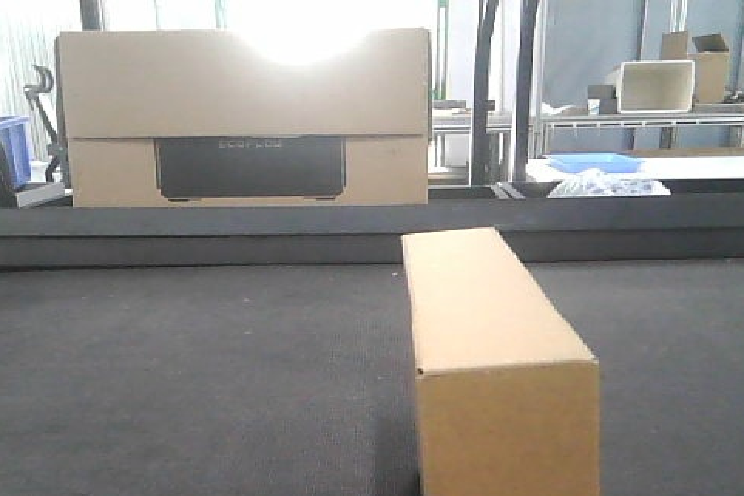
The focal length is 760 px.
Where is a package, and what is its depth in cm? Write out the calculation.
Pixel: (503, 417)
Endpoints: (422, 481), (598, 468)
Span in the image = sqrt((598 - 422)^2 + (481 - 468)^2) = 176 px
Actual span ≈ 5.4 cm
Depth = focal length * actual span / span in the image = 760 * 5.4 / 176 = 23.3 cm
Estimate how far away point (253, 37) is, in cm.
97.9
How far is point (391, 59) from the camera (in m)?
0.965
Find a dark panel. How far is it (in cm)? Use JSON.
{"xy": [252, 169], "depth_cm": 100.5}
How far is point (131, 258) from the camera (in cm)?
102.8
